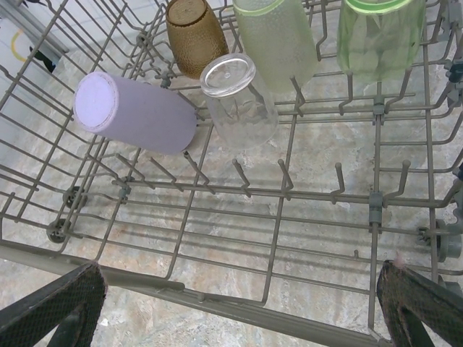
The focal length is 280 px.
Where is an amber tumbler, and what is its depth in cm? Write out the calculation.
Pixel: (195, 32)
Edges: (170, 44), (220, 28)
Size in the image = √((220 − 170)² + (44 − 28)²) = 52 px
True size ≈ 6.3 cm
Distance = focal length × true size ÷ size in the image = 280 × 6.3 ÷ 52 = 33.9 cm
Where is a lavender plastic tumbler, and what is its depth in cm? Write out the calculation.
Pixel: (145, 116)
Edges: (75, 95), (194, 130)
Size in the image = √((194 − 75)² + (130 − 95)²) = 124 px
True size ≈ 14.3 cm
Distance = focal length × true size ÷ size in the image = 280 × 14.3 ÷ 124 = 32.3 cm
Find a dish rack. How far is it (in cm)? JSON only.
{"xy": [108, 195], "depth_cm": 43.2}
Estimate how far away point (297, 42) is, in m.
0.289
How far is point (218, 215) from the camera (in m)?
0.350
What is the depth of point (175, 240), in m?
0.357
